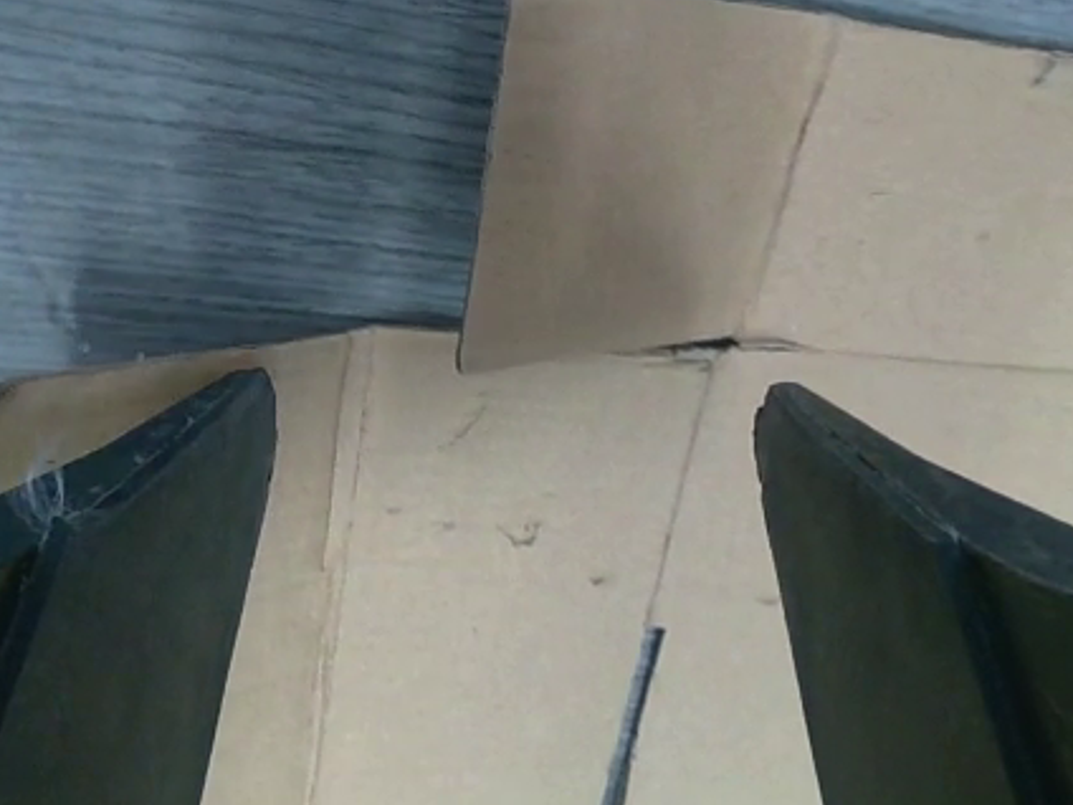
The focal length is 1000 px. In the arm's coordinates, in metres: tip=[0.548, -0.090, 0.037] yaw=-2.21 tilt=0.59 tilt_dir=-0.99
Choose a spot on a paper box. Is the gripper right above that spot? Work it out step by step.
Paper box: at (1038, 262)
Going straight down, the gripper lands at: (496, 368)
Gap right in the image ≈ 0.105 m
Gap up in the image ≈ 0.007 m
Image right, in the arm's axes = (cos(yaw), sin(yaw)) = (cos(-2.21), sin(-2.21)) = (-0.597, -0.803)
Image up, in the arm's axes = (-sin(yaw), cos(yaw)) = (0.803, -0.597)
Move = gap right × image right + gap up × image up = 0.105 × (-0.597, -0.803) + 0.007 × (0.803, -0.597) = (-0.057, -0.088) m
Target = tip + move = (0.548, -0.090) + (-0.057, -0.088) = (0.491, -0.178) m
Distance to move = √((-0.057)² + (-0.088)²) = 0.105 m
Lined up (within 0.02 m)? 0.105 ≥ 0.02, so no
